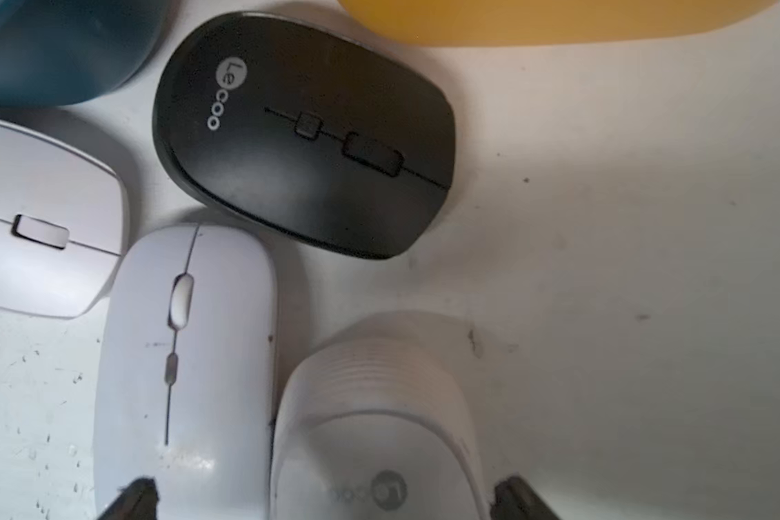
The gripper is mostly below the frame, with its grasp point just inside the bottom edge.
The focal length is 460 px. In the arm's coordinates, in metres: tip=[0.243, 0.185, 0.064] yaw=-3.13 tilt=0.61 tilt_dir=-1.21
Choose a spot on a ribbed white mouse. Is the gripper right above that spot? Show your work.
Ribbed white mouse: pixel (378, 474)
Where the gripper would land: (351, 461)
Error right in the image ≈ 0.007 m
Error up in the image ≈ -0.002 m
Image right, in the arm's axes = (cos(yaw), sin(yaw)) = (cos(-3.13), sin(-3.13)) = (-1.000, -0.012)
Image up, in the arm's axes = (-sin(yaw), cos(yaw)) = (0.012, -1.000)
Move = error right × image right + error up × image up = 0.007 × (-1.000, -0.012) + (-0.002) × (0.012, -1.000) = (-0.007, 0.002) m
New position = tip + move = (0.243, 0.185) + (-0.007, 0.002) = (0.236, 0.187) m
Distance to move = √((-0.007)² + 0.002²) = 0.007 m
Lined up (within 0.02 m)? 0.007 < 0.02, so yes
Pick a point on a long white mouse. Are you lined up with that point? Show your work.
Long white mouse: pixel (184, 389)
Where the gripper would land: (351, 461)
Error right in the image ≈ -0.050 m
Error up in the image ≈ 0.014 m
Image right, in the arm's axes = (cos(yaw), sin(yaw)) = (cos(-3.13), sin(-3.13)) = (-1.000, -0.012)
Image up, in the arm's axes = (-sin(yaw), cos(yaw)) = (0.012, -1.000)
Move = error right × image right + error up × image up = -0.050 × (-1.000, -0.012) + 0.014 × (0.012, -1.000) = (0.050, -0.013) m
New position = tip + move = (0.243, 0.185) + (0.050, -0.013) = (0.293, 0.172) m
Distance to move = √(0.050² + (-0.013)²) = 0.052 m
Lined up (within 0.02 m)? 0.052 ≥ 0.02, so no
